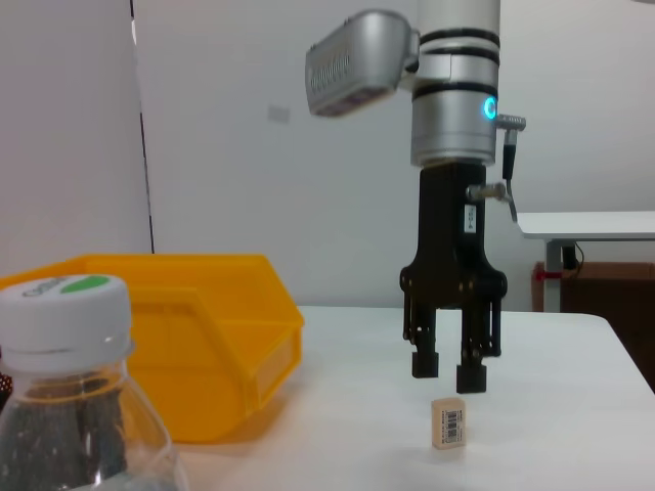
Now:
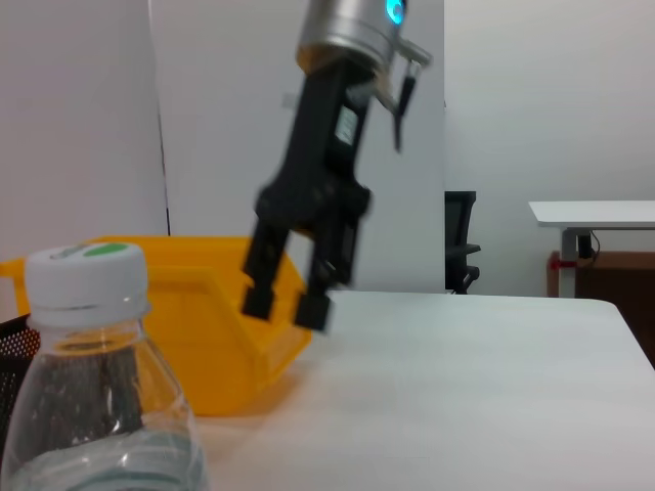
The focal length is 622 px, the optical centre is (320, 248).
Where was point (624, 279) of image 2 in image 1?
[609, 290]
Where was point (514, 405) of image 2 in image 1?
[509, 427]
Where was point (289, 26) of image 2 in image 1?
[274, 40]
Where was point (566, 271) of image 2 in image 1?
[551, 282]
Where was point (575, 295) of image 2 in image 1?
[561, 307]
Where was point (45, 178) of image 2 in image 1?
[25, 196]
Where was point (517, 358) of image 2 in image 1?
[510, 377]
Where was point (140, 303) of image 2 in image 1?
[123, 342]
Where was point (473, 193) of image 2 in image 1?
hidden
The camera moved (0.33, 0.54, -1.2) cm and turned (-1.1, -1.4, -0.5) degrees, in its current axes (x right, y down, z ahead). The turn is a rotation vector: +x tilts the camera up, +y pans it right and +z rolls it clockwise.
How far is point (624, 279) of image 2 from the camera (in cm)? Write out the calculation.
Match in image 1: (609, 290)
Lens distortion: small
With the camera's turn undone = (609, 290) rotated by (1.1, 1.4, 0.5) degrees = (627, 281)
Disparity in x = 627 - 624 = 3 px, too small to triangulate
Depth by eye ≈ 226.1 cm
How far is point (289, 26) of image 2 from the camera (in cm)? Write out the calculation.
Match in image 1: (274, 40)
Lens distortion: small
With the camera's turn undone = (274, 40) rotated by (1.1, 1.4, 0.5) degrees = (291, 27)
Disparity in x = 291 - 289 = 2 px, too small to triangulate
Depth by eye ≈ 81.5 cm
